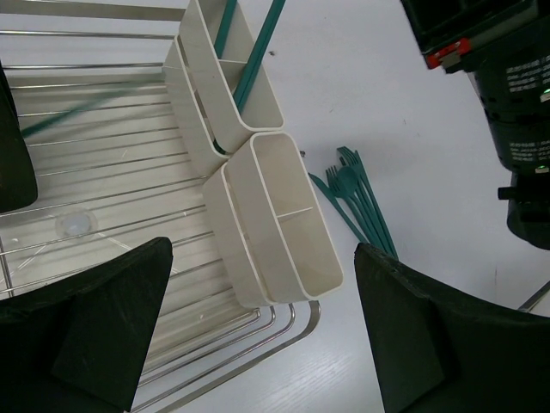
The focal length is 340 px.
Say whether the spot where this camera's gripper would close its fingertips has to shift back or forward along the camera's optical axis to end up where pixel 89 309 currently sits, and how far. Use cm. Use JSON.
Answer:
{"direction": "back", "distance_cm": 6.4}

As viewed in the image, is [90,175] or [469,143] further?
[469,143]

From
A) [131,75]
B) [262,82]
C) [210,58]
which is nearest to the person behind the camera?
[210,58]

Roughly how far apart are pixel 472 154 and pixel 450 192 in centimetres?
13.5

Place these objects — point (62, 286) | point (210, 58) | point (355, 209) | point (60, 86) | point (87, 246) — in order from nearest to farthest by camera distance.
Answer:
point (62, 286) → point (210, 58) → point (87, 246) → point (60, 86) → point (355, 209)

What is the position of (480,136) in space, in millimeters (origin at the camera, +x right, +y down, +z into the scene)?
(452, -161, 735)

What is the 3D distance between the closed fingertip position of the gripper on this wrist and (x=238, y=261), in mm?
143

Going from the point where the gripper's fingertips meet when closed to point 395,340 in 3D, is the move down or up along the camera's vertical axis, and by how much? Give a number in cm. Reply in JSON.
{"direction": "down", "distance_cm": 2.2}

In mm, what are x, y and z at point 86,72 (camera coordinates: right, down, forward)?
(-215, -156, 381)

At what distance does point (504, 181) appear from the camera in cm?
72.9

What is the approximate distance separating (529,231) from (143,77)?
418 mm

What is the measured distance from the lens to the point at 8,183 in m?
0.251

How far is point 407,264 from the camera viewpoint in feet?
1.744

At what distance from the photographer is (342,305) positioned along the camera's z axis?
0.456 m

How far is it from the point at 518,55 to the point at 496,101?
1.34 inches

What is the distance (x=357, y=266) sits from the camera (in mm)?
145

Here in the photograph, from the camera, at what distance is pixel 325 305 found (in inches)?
17.48

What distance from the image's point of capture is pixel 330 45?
1.953 ft

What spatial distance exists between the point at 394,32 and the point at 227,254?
63.9 cm

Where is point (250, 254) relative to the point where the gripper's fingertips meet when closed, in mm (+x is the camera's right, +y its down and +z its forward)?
(-14, 19, 123)

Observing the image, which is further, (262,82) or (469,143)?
(469,143)

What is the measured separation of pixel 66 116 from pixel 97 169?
0.208 feet

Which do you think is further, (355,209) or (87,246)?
(355,209)

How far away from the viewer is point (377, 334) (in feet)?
0.383

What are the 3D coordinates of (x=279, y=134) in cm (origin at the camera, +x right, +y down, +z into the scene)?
(0.4, -5.8, 26.4)

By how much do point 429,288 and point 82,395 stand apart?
0.094m

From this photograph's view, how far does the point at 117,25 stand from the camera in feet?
1.383
